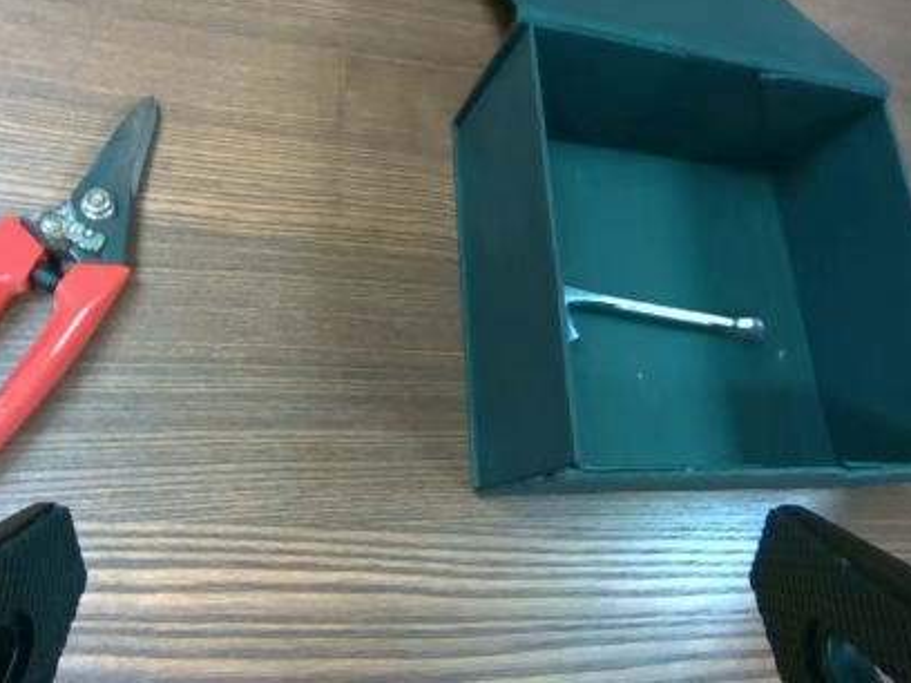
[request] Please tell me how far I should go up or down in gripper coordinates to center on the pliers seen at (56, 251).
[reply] 36 millimetres down.
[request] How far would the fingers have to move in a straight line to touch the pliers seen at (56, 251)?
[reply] Around 227 millimetres.
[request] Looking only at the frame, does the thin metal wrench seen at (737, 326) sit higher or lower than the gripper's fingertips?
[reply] Higher.
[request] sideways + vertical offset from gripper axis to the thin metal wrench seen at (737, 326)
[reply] 157 millimetres right / 106 millimetres down.
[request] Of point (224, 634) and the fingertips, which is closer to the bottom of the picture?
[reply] Point (224, 634).
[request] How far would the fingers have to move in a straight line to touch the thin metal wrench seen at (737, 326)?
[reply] Around 309 millimetres.
